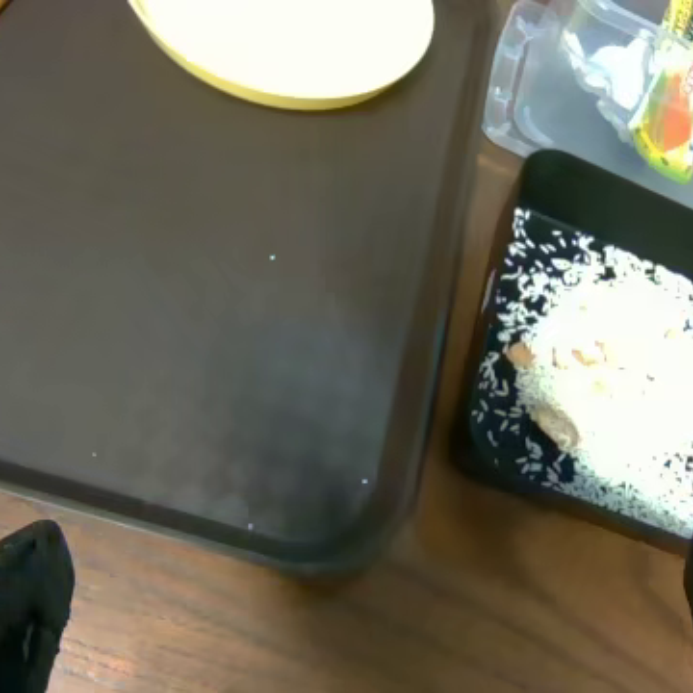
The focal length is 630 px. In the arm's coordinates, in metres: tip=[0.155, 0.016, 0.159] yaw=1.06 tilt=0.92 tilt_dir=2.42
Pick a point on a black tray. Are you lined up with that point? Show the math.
Black tray: pixel (104, 299)
Spot straight below the gripper: (252, 620)
Gap right in the picture: about -0.077 m
Gap up in the picture: about 0.130 m
Picture right, in the arm's axes = (cos(yaw), sin(yaw)) = (cos(1.06), sin(1.06)) = (0.489, 0.872)
Picture up, in the arm's axes = (-sin(yaw), cos(yaw)) = (-0.872, 0.489)
Move = gap right * picture right + gap up * picture up = -0.077 * (0.489, 0.872) + 0.130 * (-0.872, 0.489) = (-0.151, -0.004) m
New position = tip + move = (0.155, 0.016) + (-0.151, -0.004) = (0.004, 0.012) m
Distance to move = sqrt((-0.151)^2 + (-0.004)^2) = 0.151 m
Lined up (within 0.02 m)? 0.151 >= 0.02, so no
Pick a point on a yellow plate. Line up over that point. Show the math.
Yellow plate: pixel (297, 54)
Spot straight below the gripper: (252, 620)
Gap right in the picture: about -0.002 m
Gap up in the picture: about 0.300 m
Picture right, in the arm's axes = (cos(yaw), sin(yaw)) = (cos(1.06), sin(1.06)) = (0.489, 0.872)
Picture up, in the arm's axes = (-sin(yaw), cos(yaw)) = (-0.872, 0.489)
Move = gap right * picture right + gap up * picture up = -0.002 * (0.489, 0.872) + 0.300 * (-0.872, 0.489) = (-0.263, 0.145) m
New position = tip + move = (0.155, 0.016) + (-0.263, 0.145) = (-0.108, 0.161) m
Distance to move = sqrt((-0.263)^2 + 0.145^2) = 0.300 m
Lined up already (within 0.02 m)? 0.300 >= 0.02, so no
